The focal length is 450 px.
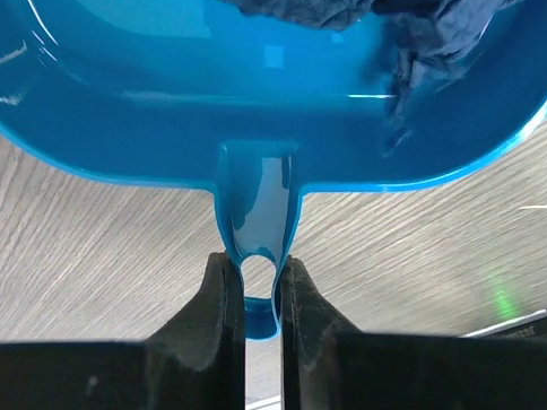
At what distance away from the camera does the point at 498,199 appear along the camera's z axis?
0.160 meters

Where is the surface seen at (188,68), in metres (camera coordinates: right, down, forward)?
(-0.021, -0.034, 0.110)

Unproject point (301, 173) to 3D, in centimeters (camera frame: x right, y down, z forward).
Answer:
(0.6, -0.7, 10.2)

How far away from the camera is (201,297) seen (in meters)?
0.103

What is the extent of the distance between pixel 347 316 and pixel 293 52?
178mm

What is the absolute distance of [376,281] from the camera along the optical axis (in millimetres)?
215

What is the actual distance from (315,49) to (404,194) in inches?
2.80

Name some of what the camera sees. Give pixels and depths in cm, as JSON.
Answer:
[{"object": "blue dustpan", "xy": [136, 88], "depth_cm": 11.4}]

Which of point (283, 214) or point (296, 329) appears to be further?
point (283, 214)

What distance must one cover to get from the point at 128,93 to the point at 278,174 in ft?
0.145

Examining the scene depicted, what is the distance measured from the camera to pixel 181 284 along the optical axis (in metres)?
0.211

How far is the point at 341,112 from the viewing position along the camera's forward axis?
0.377 feet

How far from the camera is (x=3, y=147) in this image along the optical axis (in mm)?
134

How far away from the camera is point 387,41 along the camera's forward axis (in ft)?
0.342

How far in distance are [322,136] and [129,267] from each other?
0.124 meters

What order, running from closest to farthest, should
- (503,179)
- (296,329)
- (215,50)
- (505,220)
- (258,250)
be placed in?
(296,329) < (215,50) < (258,250) < (503,179) < (505,220)

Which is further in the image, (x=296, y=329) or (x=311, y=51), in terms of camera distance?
(x=311, y=51)

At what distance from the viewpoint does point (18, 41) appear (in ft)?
0.320
